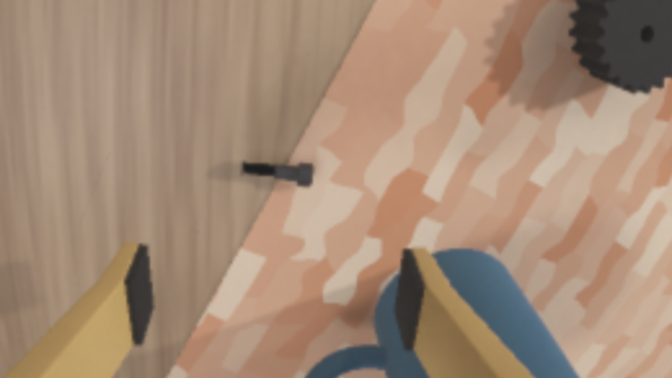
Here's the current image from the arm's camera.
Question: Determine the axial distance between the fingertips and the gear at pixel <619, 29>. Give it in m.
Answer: 0.059 m

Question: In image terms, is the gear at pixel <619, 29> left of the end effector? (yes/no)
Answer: No

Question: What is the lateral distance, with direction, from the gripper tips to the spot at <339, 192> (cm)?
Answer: Right 2.5 cm

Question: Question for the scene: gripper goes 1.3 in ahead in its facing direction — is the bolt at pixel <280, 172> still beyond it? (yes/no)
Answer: Yes

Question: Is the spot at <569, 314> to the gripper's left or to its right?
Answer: Right

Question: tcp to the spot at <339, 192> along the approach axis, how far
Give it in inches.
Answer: 3.1 in

